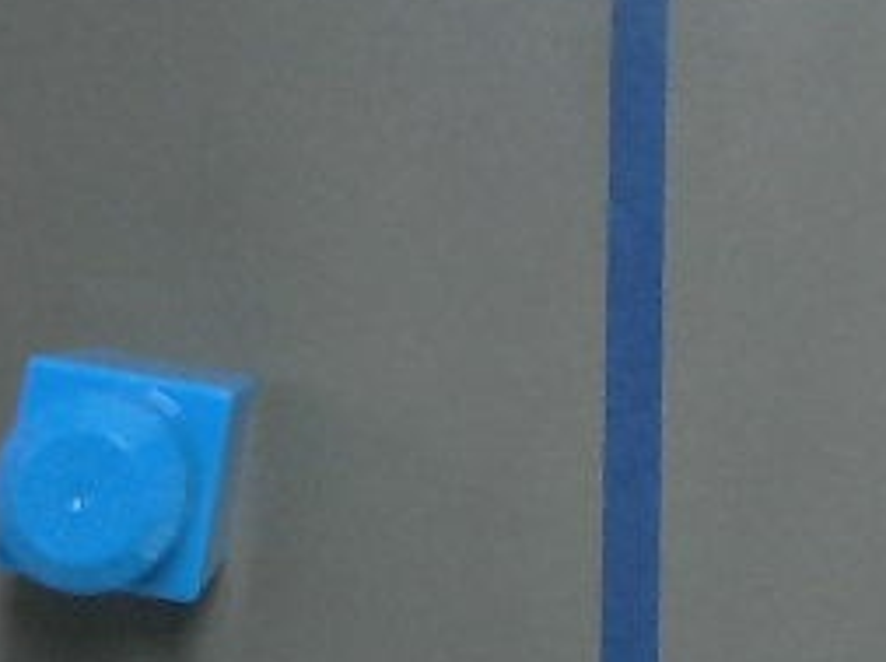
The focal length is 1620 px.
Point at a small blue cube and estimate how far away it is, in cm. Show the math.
Position in the image: (110, 478)
Opposite edges: (95, 594), (135, 362)
Apparent size = √((135 − 95)² + (594 − 362)²) = 235 px
True size ≈ 3.4 cm
Depth = focal length × true size ÷ apparent size = 1620 × 3.4 ÷ 235 = 23.4 cm
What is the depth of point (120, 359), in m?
0.277
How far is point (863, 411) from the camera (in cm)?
28.0
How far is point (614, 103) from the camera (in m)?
0.284
